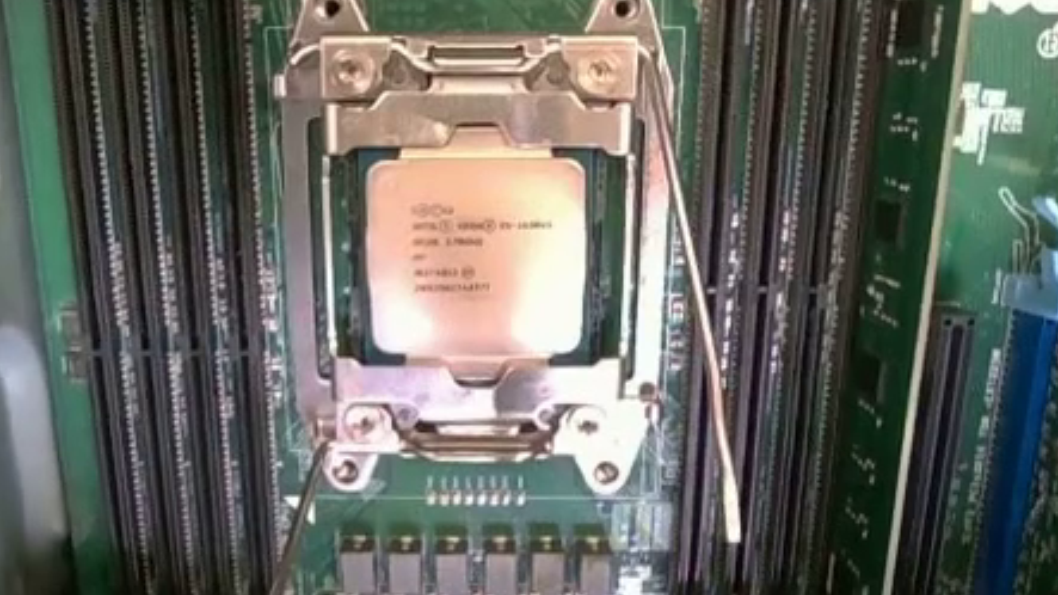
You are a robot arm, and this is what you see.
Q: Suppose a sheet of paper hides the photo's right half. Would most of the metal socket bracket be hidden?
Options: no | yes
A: no
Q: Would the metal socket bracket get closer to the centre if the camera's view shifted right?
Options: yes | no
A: no
